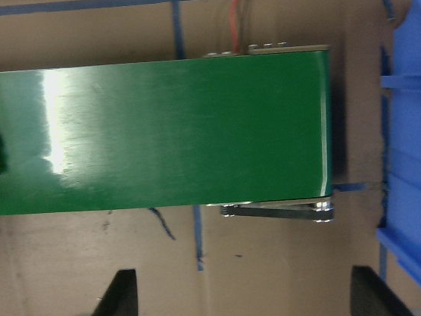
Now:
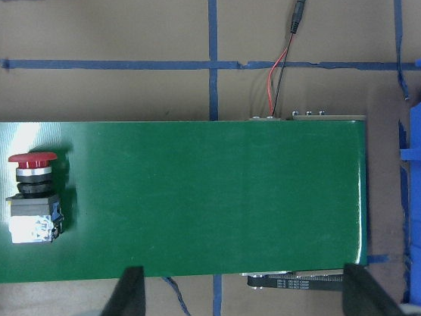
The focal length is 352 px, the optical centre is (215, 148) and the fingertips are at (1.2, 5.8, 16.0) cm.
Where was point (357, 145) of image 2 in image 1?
[320, 77]
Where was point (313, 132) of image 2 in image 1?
[271, 67]
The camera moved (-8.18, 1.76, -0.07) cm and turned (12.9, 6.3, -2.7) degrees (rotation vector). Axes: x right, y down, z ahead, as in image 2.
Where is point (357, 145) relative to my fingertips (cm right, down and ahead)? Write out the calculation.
In image 1: (320, 77)
Lens distortion: small
With the camera's turn undone = (320, 77) rotated by (-12.9, -6.3, 2.7) degrees = (279, 162)
Shift in x = 279 - 357 = -78 px
Pixels from centre = 279 - 215 = 64 px
Depth = (focal length * move right - pixels from centre * move ahead) / shift = (352 * (-8.18) - 64 * (-0.07)) / (-78) = (-2879.36 - (-4.48)) / (-78) = -2874.88 / (-78) = 36.9 cm
Right of the camera = (x - centre x) * depth / focal length = (357 - 215) * 36.9 / 352 = 14.9 cm
Down from the camera = (y - centre y) * depth / focal length = (145 - 148) * 36.9 / 352 = -0.3 cm
From the fingertips = (right, down, depth) - fingertips = (14.9, -0.3, 36.9) - (1.2, 5.8, 16.0) = (13.7, -6.1, 20.9) cm
Between the fingers? no
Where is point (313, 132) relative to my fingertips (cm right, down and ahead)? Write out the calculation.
In image 1: (271, 67)
Lens distortion: small
With the camera's turn undone = (271, 67) rotated by (-12.9, -6.3, 2.7) degrees = (233, 150)
Shift in x = 233 - 313 = -80 px
Pixels from centre = 233 - 215 = 18 px
Depth = (focal length * move right - pixels from centre * move ahead) / shift = (352 * (-8.18) - 18 * (-0.07)) / (-80) = (-2879.36 - (-1.26)) / (-80) = -2878.1 / (-80) = 36.0 cm
Right of the camera = (x - centre x) * depth / focal length = (313 - 215) * 36.0 / 352 = 10.0 cm
Down from the camera = (y - centre y) * depth / focal length = (132 - 148) * 36.0 / 352 = -1.6 cm
From the fingertips = (right, down, depth) - fingertips = (10.0, -1.6, 36.0) - (1.2, 5.8, 16.0) = (8.8, -7.4, 20.0) cm
Between the fingers? no
